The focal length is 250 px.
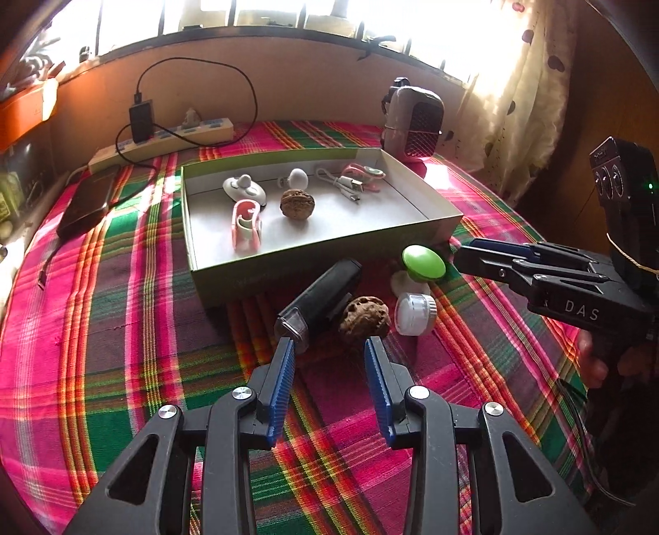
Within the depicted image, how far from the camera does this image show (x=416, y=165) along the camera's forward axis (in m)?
0.391

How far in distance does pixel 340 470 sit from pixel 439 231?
0.210 meters

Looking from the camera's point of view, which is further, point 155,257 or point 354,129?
point 354,129

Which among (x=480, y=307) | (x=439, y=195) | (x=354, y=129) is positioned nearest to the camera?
(x=480, y=307)

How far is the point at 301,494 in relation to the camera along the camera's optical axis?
0.293 feet

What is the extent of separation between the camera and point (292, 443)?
0.351 feet

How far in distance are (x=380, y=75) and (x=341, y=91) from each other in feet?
0.365

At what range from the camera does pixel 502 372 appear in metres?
0.150

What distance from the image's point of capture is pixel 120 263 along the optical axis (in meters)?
0.155

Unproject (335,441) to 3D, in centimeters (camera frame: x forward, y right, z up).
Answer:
(11.1, 0.3, -8.3)

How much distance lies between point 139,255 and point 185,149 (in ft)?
0.805

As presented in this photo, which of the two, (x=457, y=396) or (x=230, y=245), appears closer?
(x=457, y=396)

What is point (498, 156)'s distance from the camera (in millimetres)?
619

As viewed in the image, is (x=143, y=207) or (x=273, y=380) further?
(x=143, y=207)

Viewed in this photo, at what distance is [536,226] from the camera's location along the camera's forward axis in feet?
2.236

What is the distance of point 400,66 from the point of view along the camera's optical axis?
0.440 m

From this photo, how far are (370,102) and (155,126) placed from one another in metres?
0.477

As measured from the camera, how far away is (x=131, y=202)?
0.683 feet

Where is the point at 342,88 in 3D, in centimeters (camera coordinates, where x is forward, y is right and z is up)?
(45.1, 2.9, 42.9)

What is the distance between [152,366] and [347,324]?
11.8 cm

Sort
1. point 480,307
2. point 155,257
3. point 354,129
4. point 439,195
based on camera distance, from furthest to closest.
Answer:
point 354,129 → point 439,195 → point 480,307 → point 155,257

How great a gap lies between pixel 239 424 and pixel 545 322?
11.31 inches

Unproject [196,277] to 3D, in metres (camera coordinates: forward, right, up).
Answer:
(0.125, -0.073, 0.001)
